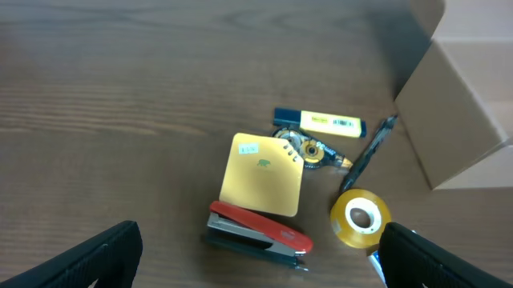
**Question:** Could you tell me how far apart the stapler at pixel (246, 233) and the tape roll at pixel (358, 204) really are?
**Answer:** Approx. 5 inches.

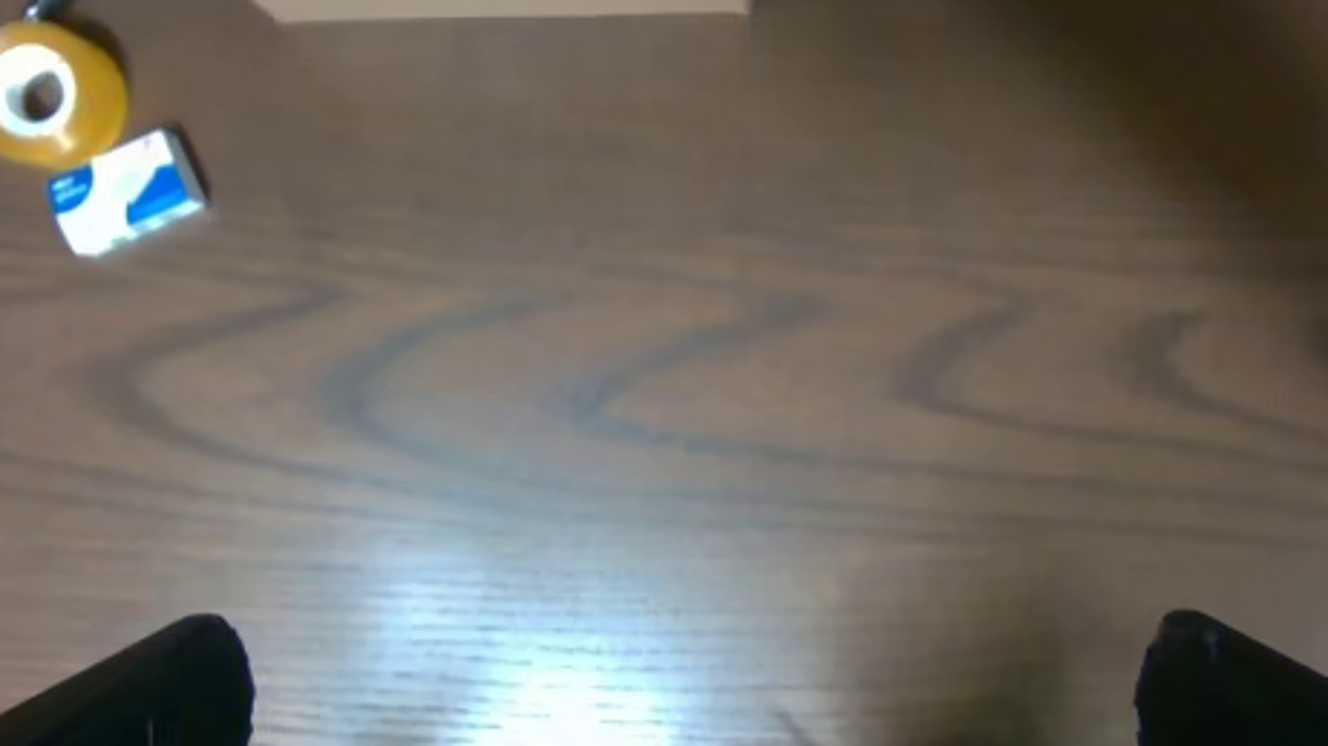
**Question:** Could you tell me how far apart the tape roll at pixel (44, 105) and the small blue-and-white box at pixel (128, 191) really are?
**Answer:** Approx. 2 inches.

